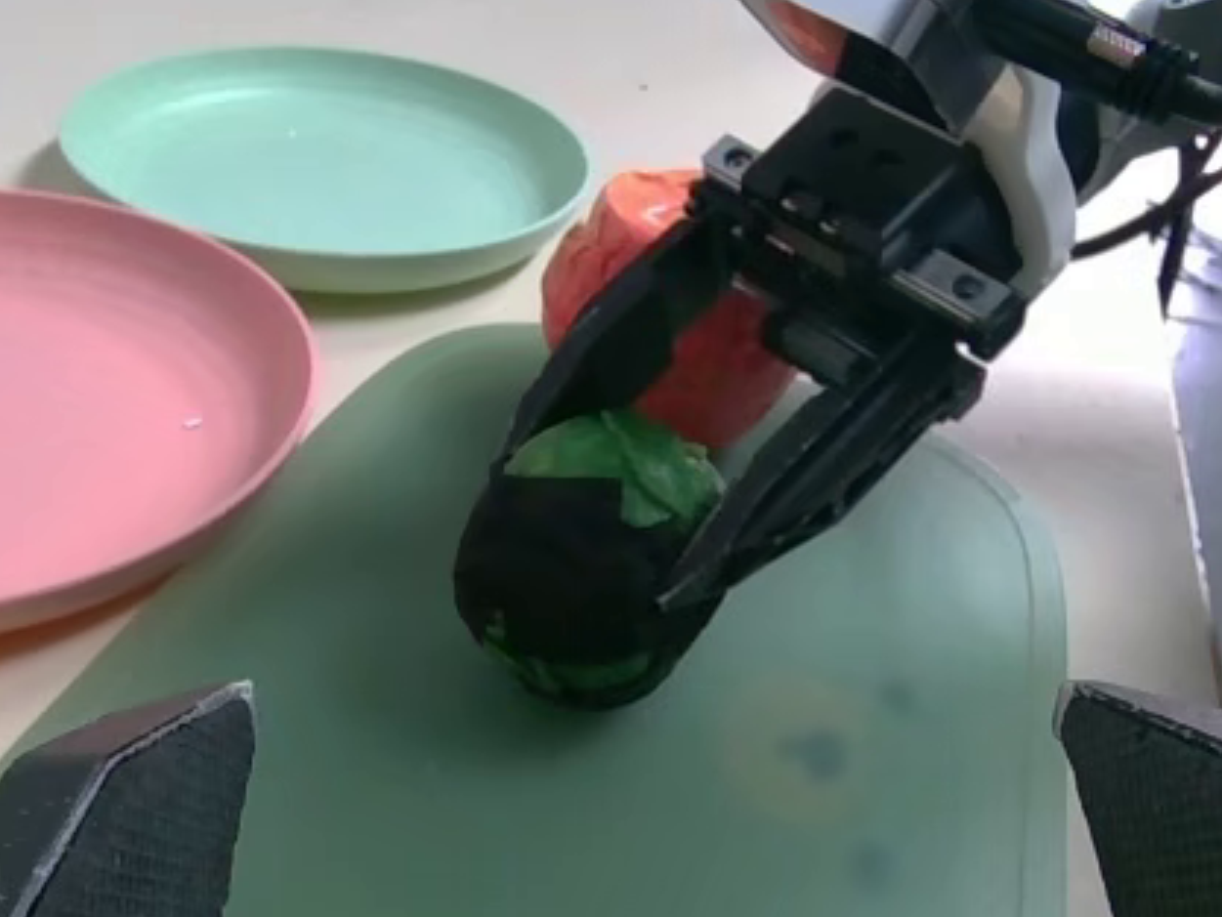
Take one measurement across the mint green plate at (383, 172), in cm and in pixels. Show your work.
Physical size ≈ 18.6 cm
Endpoints: (70, 158), (585, 182)
Apparent size = √((585 − 70)² + (182 − 158)²) = 516 px
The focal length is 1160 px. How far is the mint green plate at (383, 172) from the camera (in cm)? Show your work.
Depth = focal length × physical size / apparent size = 1160 × 18.6 / 516 = 41.8 cm
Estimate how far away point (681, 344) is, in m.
0.289
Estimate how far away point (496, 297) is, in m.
0.401
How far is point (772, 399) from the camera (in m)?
0.316
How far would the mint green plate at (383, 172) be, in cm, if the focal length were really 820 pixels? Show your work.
Depth = focal length × physical size / apparent size = 820 × 18.6 / 516 = 29.6 cm
